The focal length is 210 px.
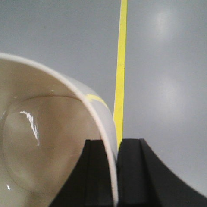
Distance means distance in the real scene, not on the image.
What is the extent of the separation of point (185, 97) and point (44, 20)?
1.355 meters

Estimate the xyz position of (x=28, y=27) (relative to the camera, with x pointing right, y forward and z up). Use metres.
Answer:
(-0.632, 1.826, 0.643)

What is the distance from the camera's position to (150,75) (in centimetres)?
141.6

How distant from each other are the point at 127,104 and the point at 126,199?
121.8 centimetres

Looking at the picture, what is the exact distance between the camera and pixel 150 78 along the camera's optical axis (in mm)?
1401

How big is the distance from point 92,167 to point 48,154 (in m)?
0.116

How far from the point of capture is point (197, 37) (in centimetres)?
161.5

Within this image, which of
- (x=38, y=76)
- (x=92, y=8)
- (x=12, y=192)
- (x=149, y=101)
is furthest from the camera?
(x=92, y=8)

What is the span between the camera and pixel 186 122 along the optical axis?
1186mm

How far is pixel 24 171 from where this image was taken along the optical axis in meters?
0.194

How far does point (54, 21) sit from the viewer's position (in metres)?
1.854

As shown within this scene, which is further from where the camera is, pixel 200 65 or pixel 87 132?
pixel 200 65

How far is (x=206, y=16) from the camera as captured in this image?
5.814 feet

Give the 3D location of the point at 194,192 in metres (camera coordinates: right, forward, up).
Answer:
(0.036, 0.084, -0.035)

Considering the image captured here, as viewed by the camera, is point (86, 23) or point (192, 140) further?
point (86, 23)

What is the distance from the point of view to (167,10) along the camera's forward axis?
1.857m

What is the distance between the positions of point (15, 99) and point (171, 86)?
127.8 centimetres
